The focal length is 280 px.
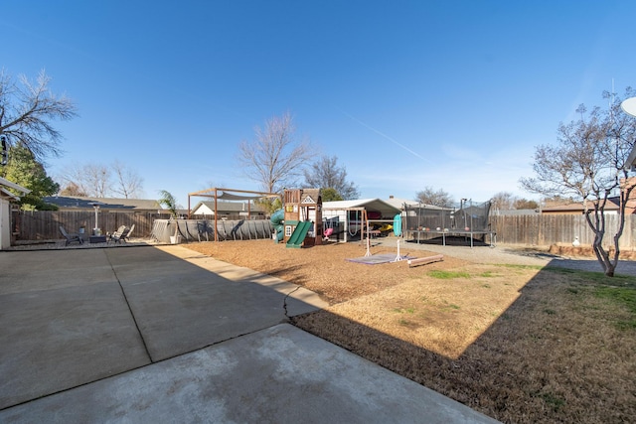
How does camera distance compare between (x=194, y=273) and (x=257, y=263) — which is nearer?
(x=194, y=273)

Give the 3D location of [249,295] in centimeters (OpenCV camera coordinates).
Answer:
(-124, 152, 510)

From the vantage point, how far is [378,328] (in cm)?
360

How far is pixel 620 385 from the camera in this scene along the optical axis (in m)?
2.34

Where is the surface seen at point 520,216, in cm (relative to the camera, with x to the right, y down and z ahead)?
(1145, 28, 1584)

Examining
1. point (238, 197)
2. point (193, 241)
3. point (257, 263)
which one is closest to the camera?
point (257, 263)

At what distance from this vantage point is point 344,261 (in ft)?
30.2

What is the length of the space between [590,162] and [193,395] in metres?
14.3

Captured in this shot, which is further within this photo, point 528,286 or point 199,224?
point 199,224

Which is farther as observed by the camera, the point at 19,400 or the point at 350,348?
the point at 350,348

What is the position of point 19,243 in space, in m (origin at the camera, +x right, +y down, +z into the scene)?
(-14.94, 1.59, 14.00)

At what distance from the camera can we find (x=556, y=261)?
9.88 metres

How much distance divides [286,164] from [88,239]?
19.0 metres

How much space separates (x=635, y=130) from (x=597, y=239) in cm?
465

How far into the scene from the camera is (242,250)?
38.8 ft

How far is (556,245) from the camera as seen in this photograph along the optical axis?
1348 centimetres

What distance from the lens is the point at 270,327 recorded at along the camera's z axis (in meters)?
3.62

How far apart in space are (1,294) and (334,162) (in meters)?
34.5

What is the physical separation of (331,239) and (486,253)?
9.06 meters

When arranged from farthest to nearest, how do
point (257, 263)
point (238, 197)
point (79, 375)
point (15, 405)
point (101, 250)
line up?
1. point (238, 197)
2. point (101, 250)
3. point (257, 263)
4. point (79, 375)
5. point (15, 405)

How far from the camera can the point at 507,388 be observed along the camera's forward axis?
231 centimetres

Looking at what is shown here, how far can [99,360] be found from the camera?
2.69 meters

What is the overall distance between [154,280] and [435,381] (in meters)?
5.96
